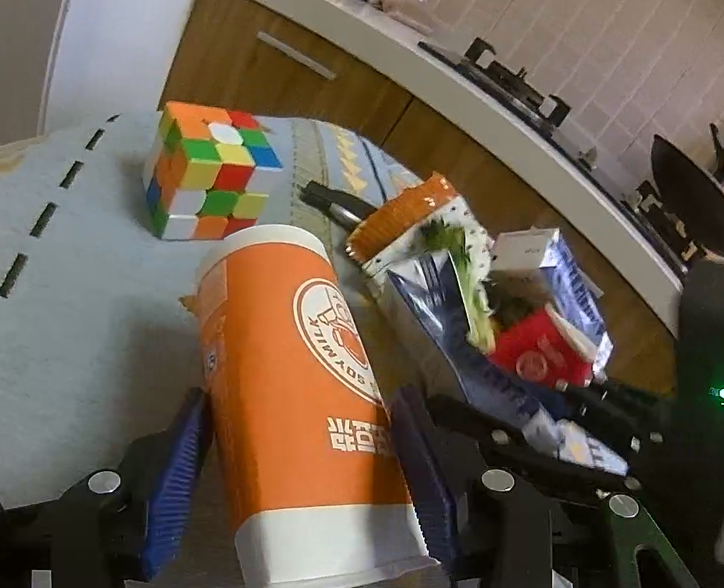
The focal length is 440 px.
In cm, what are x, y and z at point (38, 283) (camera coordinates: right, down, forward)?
(-14.1, -0.4, 15.5)

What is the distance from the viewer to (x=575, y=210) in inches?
20.31

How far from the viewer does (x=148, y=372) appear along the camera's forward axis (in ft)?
0.546

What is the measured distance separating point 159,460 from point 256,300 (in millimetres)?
56

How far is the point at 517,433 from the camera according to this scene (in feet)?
0.577

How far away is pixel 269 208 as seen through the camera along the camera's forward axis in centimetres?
28.2

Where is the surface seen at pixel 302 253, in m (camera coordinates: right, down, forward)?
(-0.019, -0.013, 0.142)

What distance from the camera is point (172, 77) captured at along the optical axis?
25.69 inches

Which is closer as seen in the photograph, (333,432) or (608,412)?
(333,432)

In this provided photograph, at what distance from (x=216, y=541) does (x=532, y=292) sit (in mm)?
234

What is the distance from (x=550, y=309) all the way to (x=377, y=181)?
21.0 centimetres

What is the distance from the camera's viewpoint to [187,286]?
0.676 ft

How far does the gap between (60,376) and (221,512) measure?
8.4 centimetres

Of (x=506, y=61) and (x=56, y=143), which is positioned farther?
(x=506, y=61)

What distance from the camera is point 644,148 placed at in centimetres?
90.3

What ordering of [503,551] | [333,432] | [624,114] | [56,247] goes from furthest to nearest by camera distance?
[624,114] → [56,247] → [333,432] → [503,551]

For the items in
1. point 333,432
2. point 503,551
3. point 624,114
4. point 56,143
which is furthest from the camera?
point 624,114

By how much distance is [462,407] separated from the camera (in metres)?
0.192

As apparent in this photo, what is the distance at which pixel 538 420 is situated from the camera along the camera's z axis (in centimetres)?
19.2

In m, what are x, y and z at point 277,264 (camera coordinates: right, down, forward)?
(-0.026, -0.009, 0.134)

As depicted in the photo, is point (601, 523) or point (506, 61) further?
point (506, 61)

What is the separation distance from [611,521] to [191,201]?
21.2 centimetres

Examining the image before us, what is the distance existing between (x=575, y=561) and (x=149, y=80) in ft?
2.600
